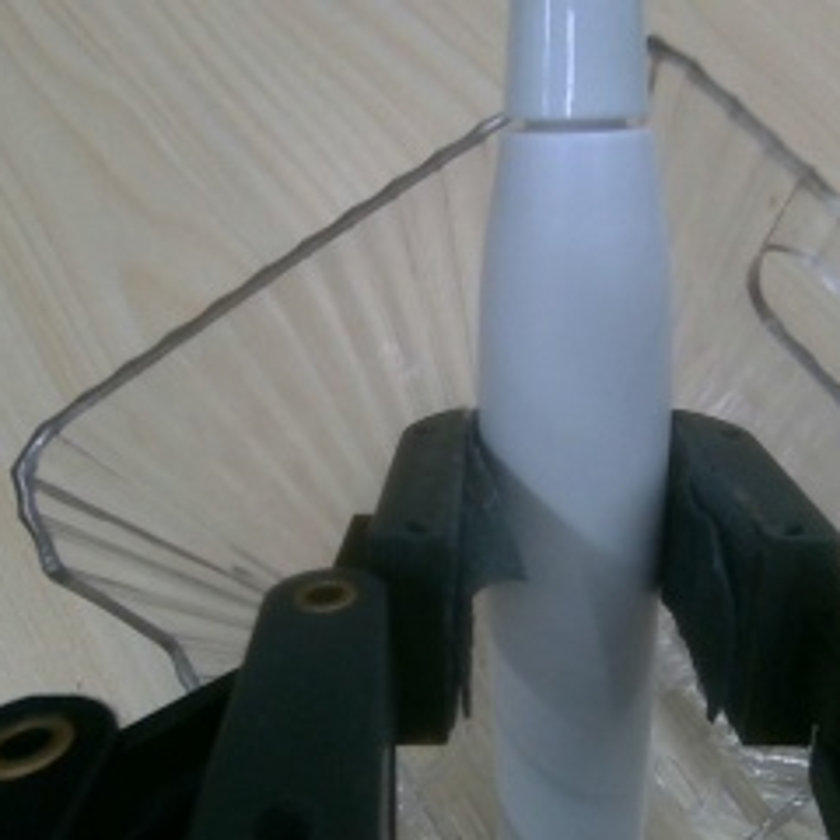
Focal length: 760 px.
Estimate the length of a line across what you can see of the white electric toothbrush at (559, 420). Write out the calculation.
True size ≈ 2.2 cm
Edge pixels: (481, 420), (666, 420)
Size in the image = 666 - 481 = 185 px
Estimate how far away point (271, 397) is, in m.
0.201
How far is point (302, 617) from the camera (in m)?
0.066
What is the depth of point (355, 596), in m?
0.069
